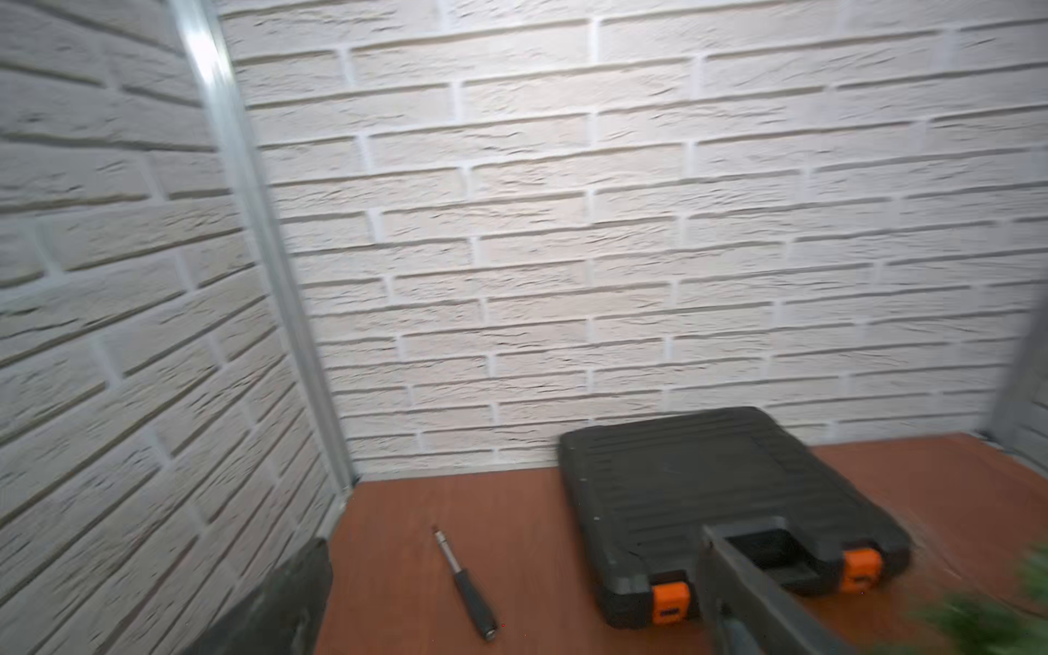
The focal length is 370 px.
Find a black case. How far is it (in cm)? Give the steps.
Location: (660, 478)
Opposite edges: (582, 533), (850, 483)
Size in the image = √((850 - 582)² + (533 - 483)²) = 273 px
Actual size ≈ 35.4 cm
Depth = focal length · actual size / size in the image = 370 · 35.4 / 273 = 48.0 cm
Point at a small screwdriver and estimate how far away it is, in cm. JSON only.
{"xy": [478, 608], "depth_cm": 44.3}
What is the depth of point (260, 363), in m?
0.495
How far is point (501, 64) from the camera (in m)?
0.480
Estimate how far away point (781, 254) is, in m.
0.580
